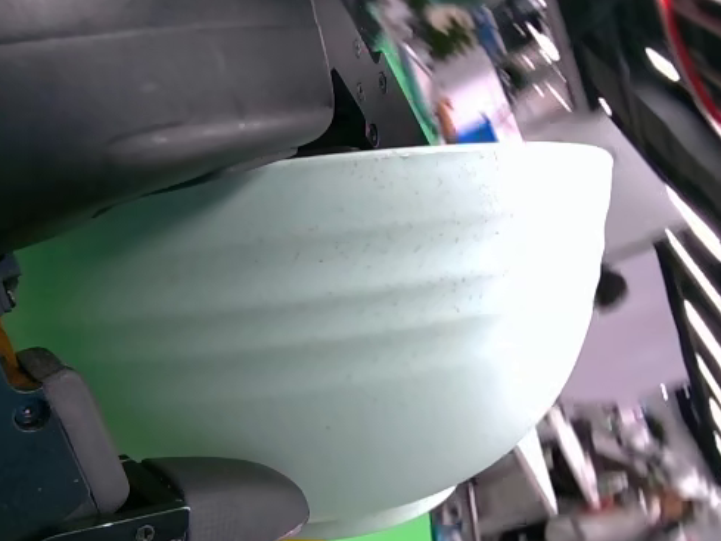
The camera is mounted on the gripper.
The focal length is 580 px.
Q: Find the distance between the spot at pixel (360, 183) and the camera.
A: 0.078 meters
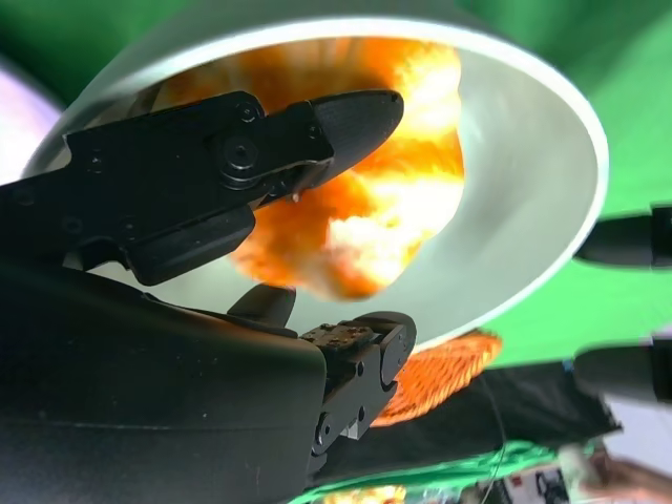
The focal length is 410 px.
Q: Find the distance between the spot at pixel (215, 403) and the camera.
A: 0.062 meters
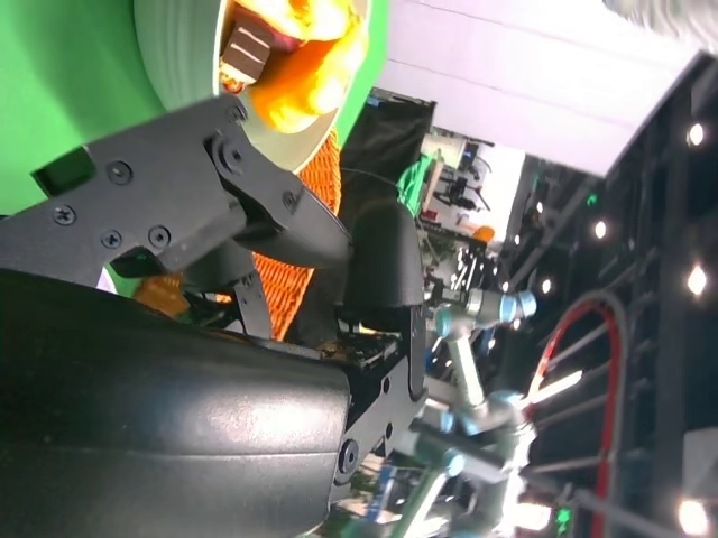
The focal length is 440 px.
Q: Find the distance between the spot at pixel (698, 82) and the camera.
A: 3.905 meters
